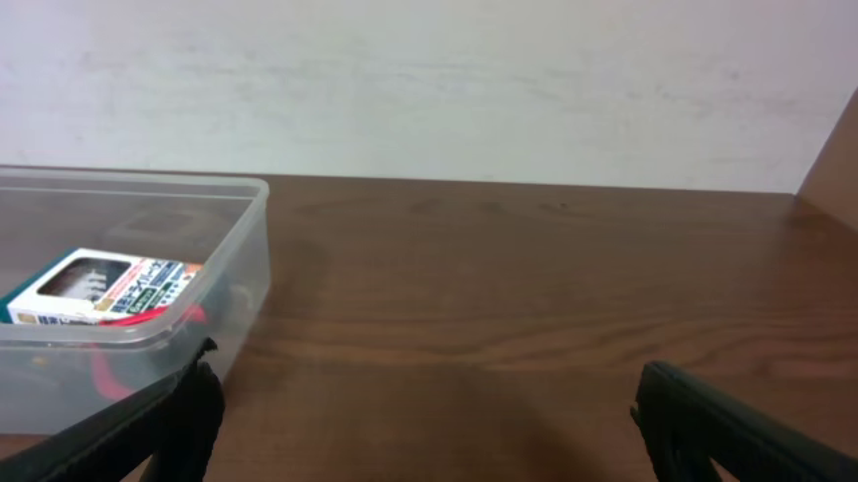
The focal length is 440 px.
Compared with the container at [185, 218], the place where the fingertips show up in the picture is lower.
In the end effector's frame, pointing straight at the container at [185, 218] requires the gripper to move down.
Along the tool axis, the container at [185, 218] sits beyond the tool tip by 11 inches.
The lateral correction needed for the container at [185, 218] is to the left.
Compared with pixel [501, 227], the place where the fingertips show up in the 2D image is lower.
